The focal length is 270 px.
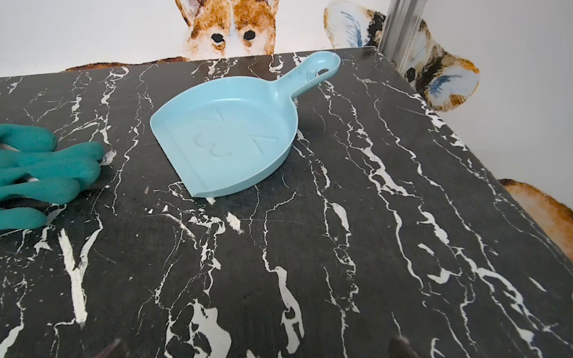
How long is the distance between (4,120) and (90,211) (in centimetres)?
19.5

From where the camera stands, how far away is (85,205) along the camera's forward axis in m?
0.210

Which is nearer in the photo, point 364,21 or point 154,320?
point 154,320

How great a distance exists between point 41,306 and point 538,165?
436 mm

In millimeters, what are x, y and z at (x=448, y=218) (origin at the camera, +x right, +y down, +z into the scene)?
(130, 31, 227)

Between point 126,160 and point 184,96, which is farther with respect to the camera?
point 184,96

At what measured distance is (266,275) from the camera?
18.3 cm

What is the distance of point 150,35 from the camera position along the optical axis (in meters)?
0.381

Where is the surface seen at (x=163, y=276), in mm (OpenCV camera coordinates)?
(-88, 65, 176)

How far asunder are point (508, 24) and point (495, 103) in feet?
0.235

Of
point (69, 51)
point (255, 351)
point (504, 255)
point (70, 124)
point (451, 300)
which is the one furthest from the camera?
point (69, 51)

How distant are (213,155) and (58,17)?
30.7cm

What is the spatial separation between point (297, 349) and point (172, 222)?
129 millimetres

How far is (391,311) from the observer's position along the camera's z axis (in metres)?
0.174

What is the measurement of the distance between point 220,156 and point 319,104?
0.449 ft

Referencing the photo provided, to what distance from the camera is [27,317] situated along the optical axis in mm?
151

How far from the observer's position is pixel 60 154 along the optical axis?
0.734 ft

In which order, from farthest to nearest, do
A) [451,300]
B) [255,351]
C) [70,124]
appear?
[70,124] → [451,300] → [255,351]

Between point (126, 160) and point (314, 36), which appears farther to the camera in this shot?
point (314, 36)

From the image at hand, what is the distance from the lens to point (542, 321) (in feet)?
0.583

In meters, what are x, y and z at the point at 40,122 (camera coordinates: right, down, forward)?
(-0.278, -0.059, 0.279)

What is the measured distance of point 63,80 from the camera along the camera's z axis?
339 mm

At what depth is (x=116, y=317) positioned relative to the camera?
15.6 cm
